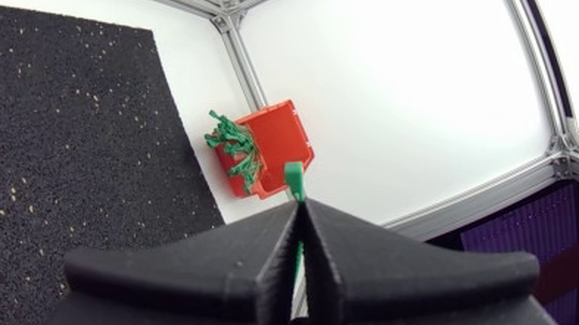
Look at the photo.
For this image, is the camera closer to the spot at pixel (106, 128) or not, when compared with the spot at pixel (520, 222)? Yep
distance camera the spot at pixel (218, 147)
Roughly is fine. About 24 in
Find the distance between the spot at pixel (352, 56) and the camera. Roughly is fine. About 31 in
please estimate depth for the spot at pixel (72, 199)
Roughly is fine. About 11 in
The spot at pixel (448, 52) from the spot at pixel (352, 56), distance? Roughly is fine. About 10 in
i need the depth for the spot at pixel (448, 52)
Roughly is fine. About 29 in
